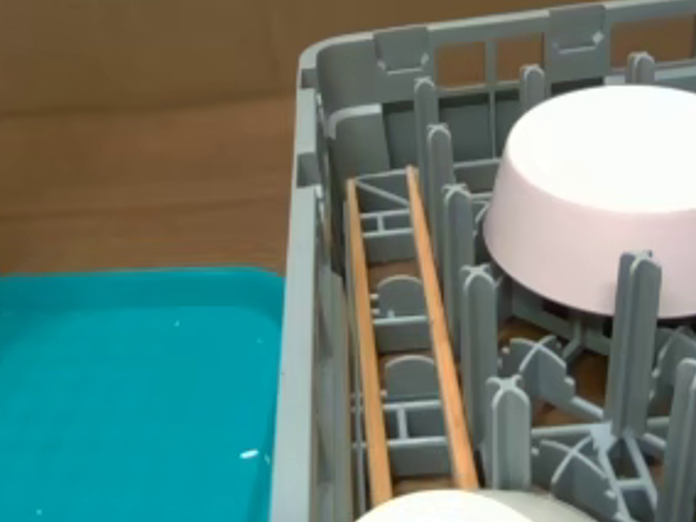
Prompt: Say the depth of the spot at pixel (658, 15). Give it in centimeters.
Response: 41.9 centimeters, roughly.

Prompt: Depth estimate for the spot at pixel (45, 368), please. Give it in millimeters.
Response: Somewhere near 383 millimeters.

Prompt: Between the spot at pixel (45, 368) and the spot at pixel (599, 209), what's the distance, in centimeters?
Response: I get 26.5 centimeters.

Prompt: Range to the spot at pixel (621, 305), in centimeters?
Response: It's roughly 26.8 centimeters from the lens.

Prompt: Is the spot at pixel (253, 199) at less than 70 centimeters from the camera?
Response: yep

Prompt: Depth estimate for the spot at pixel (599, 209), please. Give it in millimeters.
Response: Maybe 283 millimeters.

